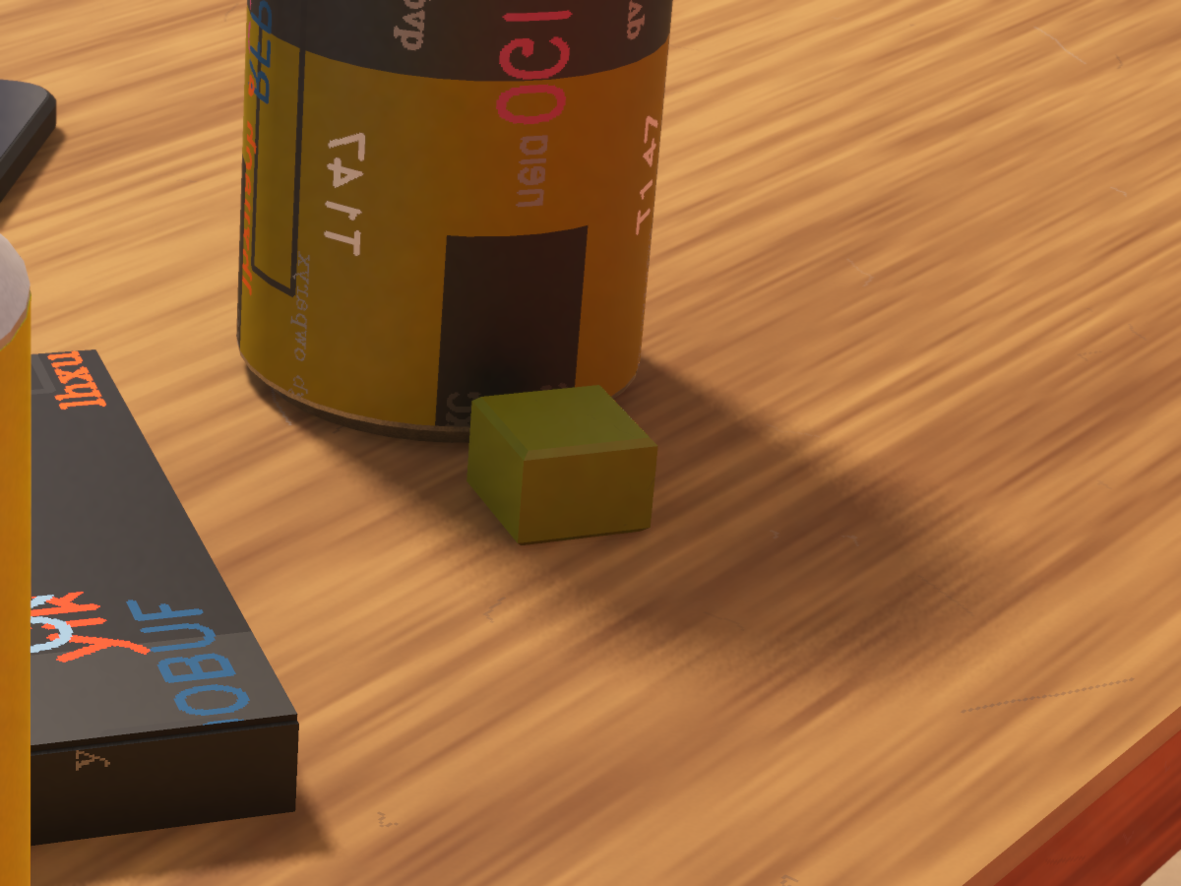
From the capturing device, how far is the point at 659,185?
2.222 ft

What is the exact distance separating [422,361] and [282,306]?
0.028m

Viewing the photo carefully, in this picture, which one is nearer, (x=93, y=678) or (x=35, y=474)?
(x=93, y=678)

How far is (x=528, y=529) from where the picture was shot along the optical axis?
51.6 centimetres

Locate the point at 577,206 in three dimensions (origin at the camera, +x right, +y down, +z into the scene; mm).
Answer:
(-2, -40, 537)

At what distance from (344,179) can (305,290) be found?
24 millimetres

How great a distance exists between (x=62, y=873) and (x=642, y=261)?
0.605 ft

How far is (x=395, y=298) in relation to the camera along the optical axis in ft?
1.762

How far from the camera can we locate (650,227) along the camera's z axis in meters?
0.564

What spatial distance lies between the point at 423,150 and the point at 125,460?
0.073m

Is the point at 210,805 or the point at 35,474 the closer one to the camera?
the point at 210,805

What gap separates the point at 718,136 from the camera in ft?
2.326

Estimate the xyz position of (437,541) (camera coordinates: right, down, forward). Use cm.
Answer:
(-2.5, 1.6, 51.8)

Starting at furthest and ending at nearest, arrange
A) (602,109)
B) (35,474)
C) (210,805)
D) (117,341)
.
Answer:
(117,341) → (602,109) → (35,474) → (210,805)

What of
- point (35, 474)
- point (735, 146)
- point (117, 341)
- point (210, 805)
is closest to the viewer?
point (210, 805)

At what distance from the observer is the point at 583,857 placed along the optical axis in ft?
1.426

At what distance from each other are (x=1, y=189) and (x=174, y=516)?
17.1 cm

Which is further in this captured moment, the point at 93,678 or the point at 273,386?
the point at 273,386

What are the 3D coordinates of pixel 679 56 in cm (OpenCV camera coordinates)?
(2.1, -9.3, 75.9)

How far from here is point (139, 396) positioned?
56.0cm

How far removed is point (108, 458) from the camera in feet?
1.646

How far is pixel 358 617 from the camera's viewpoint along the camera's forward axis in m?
0.492

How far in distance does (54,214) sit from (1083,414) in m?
0.210
